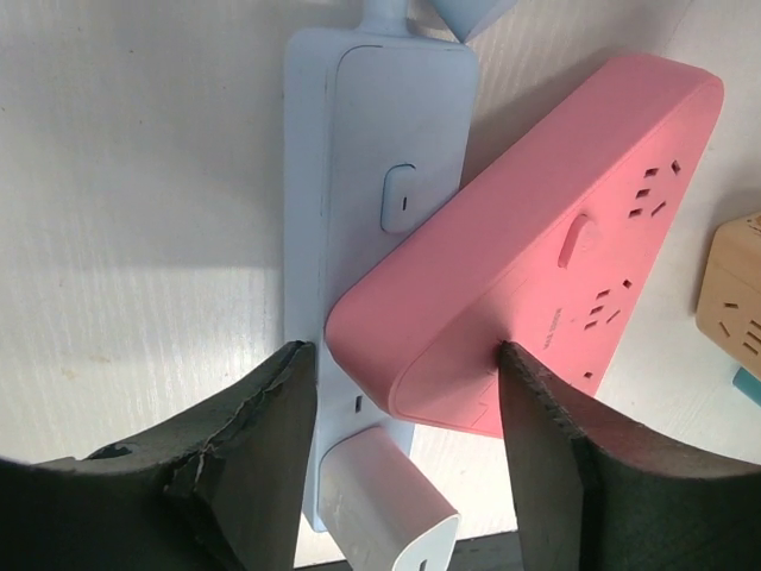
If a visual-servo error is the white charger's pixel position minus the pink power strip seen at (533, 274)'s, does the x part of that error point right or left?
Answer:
left
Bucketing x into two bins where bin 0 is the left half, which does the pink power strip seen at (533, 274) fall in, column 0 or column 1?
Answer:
column 1
